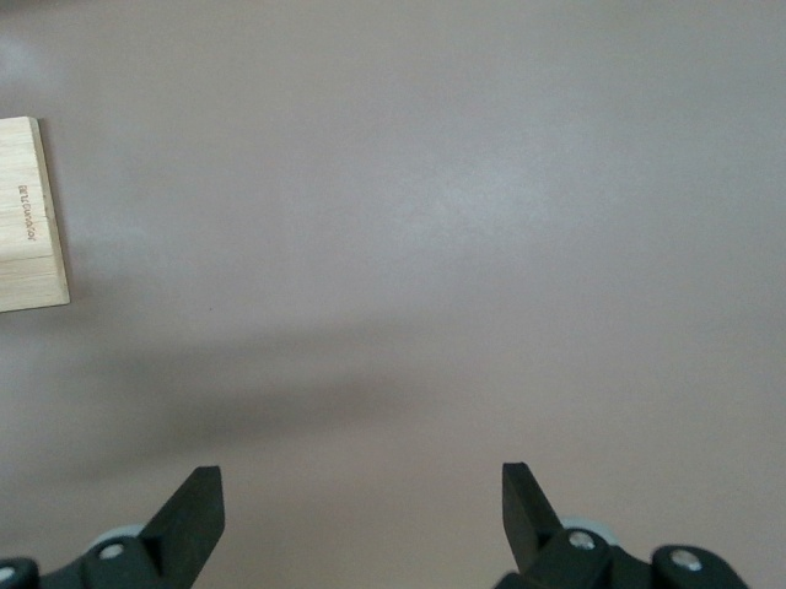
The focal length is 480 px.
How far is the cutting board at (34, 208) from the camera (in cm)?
60.5
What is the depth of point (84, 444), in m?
0.640
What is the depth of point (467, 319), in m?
0.608
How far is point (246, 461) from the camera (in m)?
0.637
